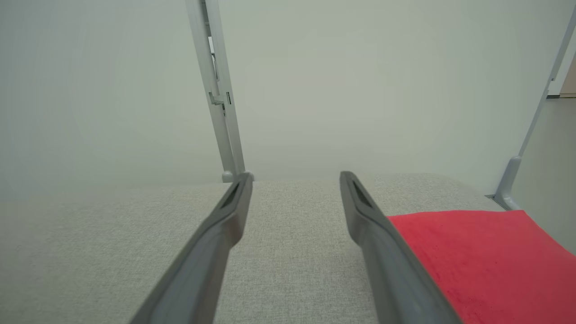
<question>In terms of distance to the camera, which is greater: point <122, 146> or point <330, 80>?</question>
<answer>Point <122, 146>.</answer>
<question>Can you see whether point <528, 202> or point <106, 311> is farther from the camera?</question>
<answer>Point <528, 202>.</answer>
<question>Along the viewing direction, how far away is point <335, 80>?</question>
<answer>About 24.7 in.</answer>
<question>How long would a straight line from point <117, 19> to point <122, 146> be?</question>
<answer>About 14.9 in.</answer>
